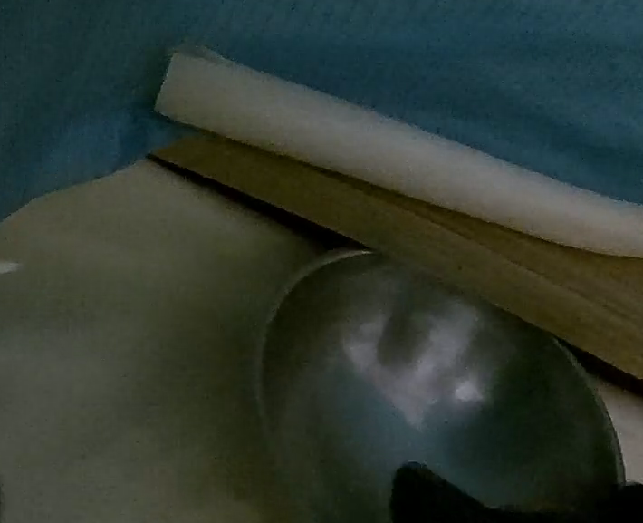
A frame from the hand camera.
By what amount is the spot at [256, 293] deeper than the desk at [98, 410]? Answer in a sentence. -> Measured from the camera, the spot at [256, 293] sits behind the desk at [98, 410] by 4.1 centimeters.
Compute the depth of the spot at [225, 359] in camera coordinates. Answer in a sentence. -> Along the camera's viewing axis, the spot at [225, 359] is 20.9 centimeters out.
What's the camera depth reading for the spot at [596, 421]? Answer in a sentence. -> The camera depth at the spot at [596, 421] is 19.9 centimeters.
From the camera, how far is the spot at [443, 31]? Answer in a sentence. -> In camera coordinates, the spot at [443, 31] has a depth of 19.4 centimeters.
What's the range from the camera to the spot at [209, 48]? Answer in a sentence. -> The spot at [209, 48] sits 17.1 centimeters from the camera.
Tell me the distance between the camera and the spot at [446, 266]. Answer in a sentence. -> The z-distance from the camera to the spot at [446, 266] is 20.7 centimeters.
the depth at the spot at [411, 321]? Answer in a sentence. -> The picture puts the spot at [411, 321] at a depth of 20.0 centimeters.
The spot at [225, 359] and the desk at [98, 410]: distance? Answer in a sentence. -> In the real scene, the spot at [225, 359] and the desk at [98, 410] are separated by 4.7 centimeters, point to point.
